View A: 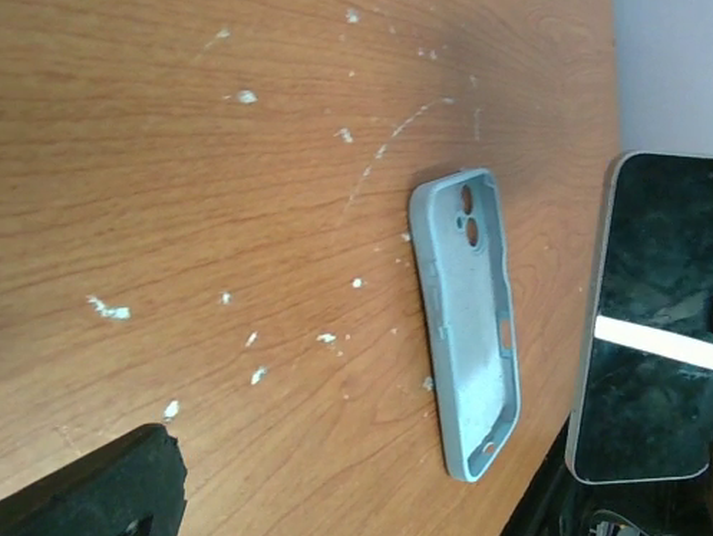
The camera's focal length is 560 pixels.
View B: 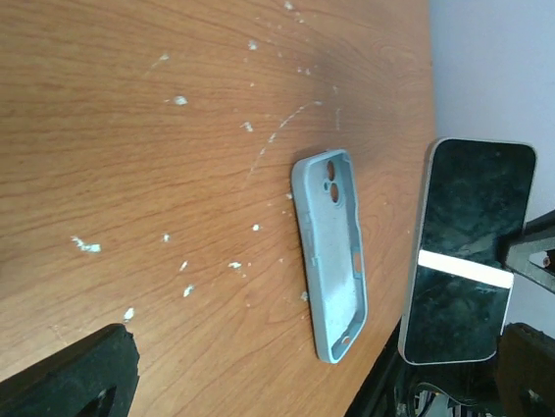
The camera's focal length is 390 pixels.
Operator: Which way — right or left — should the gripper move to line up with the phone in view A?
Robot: Right
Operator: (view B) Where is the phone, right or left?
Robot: Right
